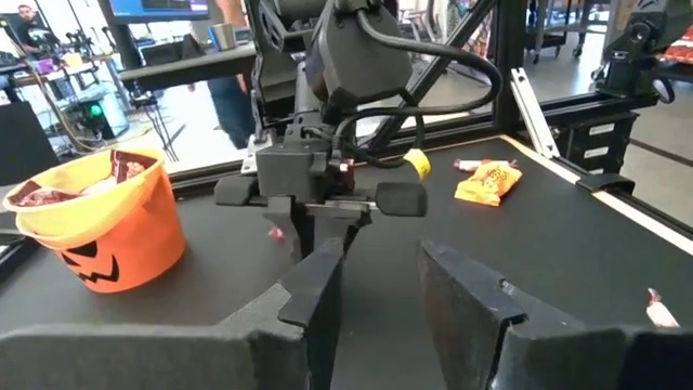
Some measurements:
### distance from camera to the orange-red candy packet at pixel (482, 190) (centimetres)? Say it as you would aloud.
Forty-two centimetres.

### What direction, left or right, puts the gripper in line with the orange-red candy packet at pixel (482, 190)?
Right.

